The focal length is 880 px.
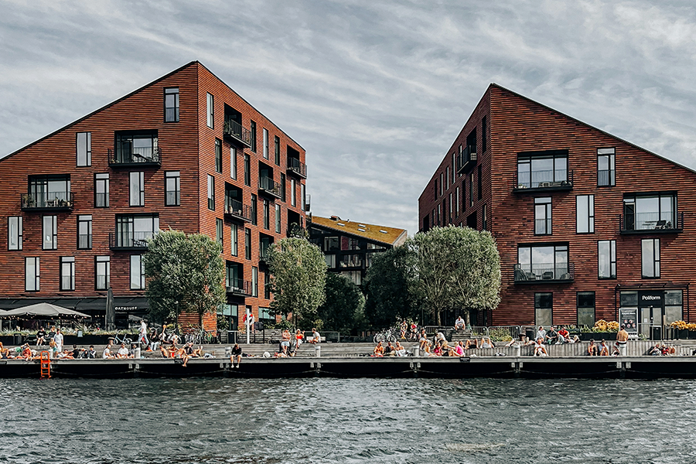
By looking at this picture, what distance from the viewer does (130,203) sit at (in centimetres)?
6531

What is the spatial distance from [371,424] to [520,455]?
662 centimetres

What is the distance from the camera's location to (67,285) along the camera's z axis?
214 ft

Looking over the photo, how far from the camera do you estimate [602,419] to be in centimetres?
2969

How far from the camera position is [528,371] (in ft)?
144

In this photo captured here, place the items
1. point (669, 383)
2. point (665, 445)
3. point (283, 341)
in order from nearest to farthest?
point (665, 445), point (669, 383), point (283, 341)

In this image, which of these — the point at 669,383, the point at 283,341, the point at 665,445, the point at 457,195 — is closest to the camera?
the point at 665,445

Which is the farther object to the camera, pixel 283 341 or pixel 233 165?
pixel 233 165

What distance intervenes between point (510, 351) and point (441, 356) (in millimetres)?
3639

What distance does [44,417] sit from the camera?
3070cm

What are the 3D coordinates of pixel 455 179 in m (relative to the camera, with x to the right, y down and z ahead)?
(9.73, -4.71, 78.94)

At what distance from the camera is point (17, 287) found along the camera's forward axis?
2591 inches

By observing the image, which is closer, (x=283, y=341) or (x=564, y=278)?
(x=283, y=341)

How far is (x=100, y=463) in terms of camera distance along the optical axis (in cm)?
2309

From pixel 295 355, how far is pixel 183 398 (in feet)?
47.4

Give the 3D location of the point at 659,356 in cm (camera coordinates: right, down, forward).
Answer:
(1566, 624, 4403)

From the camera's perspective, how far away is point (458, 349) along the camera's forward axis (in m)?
45.5

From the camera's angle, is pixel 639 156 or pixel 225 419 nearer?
pixel 225 419

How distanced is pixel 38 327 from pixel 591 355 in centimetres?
3772

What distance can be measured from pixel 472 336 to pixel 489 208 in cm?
1372

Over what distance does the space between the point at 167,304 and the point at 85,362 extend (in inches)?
452

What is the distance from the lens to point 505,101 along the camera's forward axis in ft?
212

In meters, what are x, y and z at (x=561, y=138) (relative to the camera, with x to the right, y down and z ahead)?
(15.50, -6.78, 63.69)
